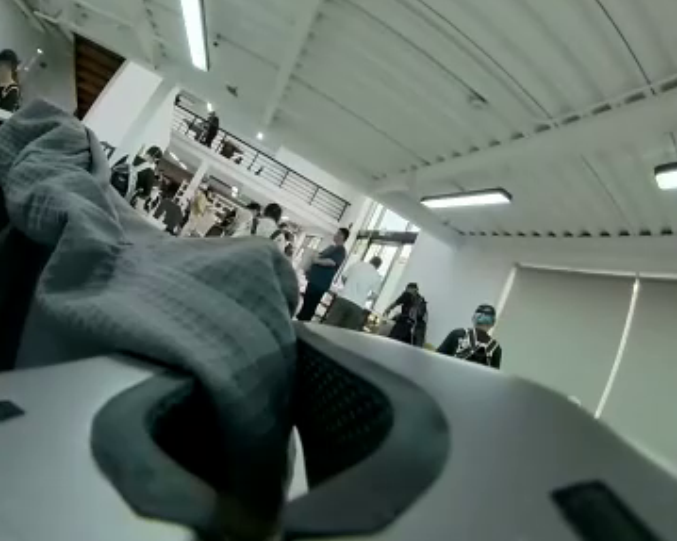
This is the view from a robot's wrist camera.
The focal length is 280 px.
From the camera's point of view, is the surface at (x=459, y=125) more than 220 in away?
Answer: no
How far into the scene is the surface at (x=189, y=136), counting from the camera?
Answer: around 3478 mm
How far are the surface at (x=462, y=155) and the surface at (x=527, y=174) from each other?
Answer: around 663 mm
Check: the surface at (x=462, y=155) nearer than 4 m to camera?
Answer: yes
